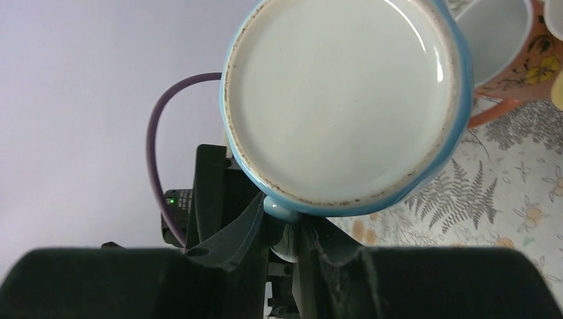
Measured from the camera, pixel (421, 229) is 39.4 cm away.
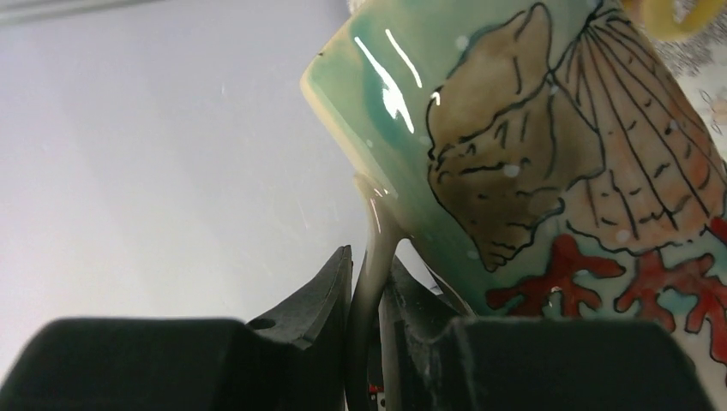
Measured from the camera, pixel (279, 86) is 72.6 cm away.
